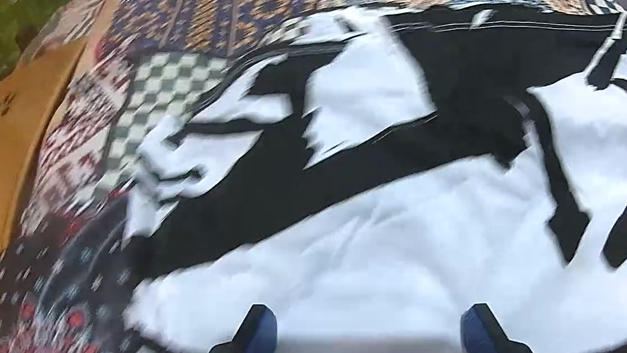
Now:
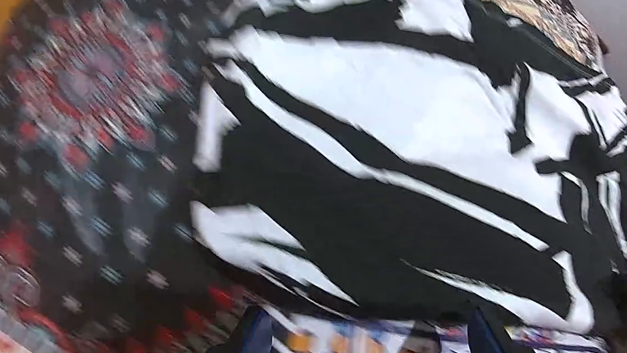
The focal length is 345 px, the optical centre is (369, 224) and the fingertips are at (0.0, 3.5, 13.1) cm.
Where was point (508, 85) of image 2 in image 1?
[522, 148]
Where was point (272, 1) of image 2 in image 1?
[163, 201]
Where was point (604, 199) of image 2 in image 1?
out of view
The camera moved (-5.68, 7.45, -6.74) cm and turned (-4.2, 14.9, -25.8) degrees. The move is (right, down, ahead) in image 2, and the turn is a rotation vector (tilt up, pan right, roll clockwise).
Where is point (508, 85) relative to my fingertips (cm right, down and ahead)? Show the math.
Match in image 1: (522, 148)
Lens distortion: too large to triangulate
Depth ≈ 21.3 cm
Right of the camera ≈ 9.7 cm
Down from the camera ≈ -9.7 cm
From the fingertips = (right, down, depth) - fingertips = (9.7, -9.7, 21.3) - (0.0, 3.5, 13.1) = (9.7, -13.2, 8.2) cm
Would the fingertips close on that exact spot? no
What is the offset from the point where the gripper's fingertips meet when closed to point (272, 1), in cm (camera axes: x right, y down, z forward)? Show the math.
Match in image 1: (163, 201)
Lens distortion: large, but it mostly cancels out here
Without the rotation = (163, 201) rotated by (4.2, -14.9, 25.8) degrees = (60, 36)
Shift in x = 60 - 272 = -212 px
Pixels from centre = 60 - 369 = -309 px
Depth = (focal length · move right - pixels from centre · move ahead) / shift = (345 · (-5.68) - (-309) · (-6.74)) / (-212) = (-1959.6 - 2082.66) / (-212) = -4042.26 / (-212) = 19.1 cm
Right of the camera ≈ -6.5 cm
Down from the camera ≈ -15.0 cm
From the fingertips = (right, down, depth) - fingertips = (-6.5, -15.0, 19.1) - (0.0, 3.5, 13.1) = (-6.5, -18.5, 6.0) cm
Would the fingertips close on that exact spot? no
